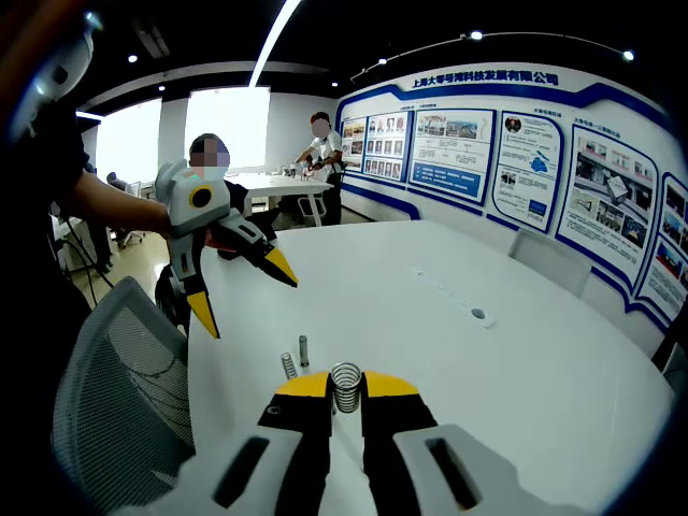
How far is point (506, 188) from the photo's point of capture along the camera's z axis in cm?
167.9

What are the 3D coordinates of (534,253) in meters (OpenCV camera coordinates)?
(0.843, -0.055, 0.769)

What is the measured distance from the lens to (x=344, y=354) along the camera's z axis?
35.3 centimetres

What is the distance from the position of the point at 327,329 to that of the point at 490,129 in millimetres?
2404

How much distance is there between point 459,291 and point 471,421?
1.247ft

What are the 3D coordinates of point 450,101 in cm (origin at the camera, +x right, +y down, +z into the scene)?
(118.0, -188.5, 190.5)

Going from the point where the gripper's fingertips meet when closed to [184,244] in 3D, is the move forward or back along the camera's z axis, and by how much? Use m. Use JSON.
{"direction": "forward", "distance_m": 0.078}

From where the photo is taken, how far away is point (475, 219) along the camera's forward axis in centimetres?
209.4

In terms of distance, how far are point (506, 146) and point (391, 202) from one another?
1.934 metres

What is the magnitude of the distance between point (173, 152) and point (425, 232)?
15.059 ft

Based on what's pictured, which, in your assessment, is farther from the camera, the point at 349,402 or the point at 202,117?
the point at 202,117

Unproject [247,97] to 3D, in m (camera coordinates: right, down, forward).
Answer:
(-1.945, -3.257, 3.174)

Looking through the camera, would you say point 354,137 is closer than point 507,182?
No

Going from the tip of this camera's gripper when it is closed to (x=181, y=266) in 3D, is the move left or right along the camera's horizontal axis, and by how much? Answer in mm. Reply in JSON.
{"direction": "left", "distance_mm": 180}

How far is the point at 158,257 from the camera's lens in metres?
2.149

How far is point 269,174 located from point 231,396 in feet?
12.663

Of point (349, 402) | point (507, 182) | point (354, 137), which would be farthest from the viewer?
point (354, 137)

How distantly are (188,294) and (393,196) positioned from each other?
3289 mm

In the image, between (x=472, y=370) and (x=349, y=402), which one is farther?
(x=472, y=370)

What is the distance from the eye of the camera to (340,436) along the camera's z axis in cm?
22.2

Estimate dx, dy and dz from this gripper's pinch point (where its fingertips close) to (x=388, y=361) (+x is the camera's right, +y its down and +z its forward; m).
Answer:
(0.062, 0.096, 0.218)

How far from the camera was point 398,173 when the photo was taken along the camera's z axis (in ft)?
9.867

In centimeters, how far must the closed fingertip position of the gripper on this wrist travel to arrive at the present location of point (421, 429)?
7.4

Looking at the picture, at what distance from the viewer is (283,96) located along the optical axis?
3.494m

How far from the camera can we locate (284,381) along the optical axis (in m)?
0.292

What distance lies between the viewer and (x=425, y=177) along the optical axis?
8.503 feet

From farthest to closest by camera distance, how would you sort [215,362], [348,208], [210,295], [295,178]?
[348,208] → [295,178] → [210,295] → [215,362]
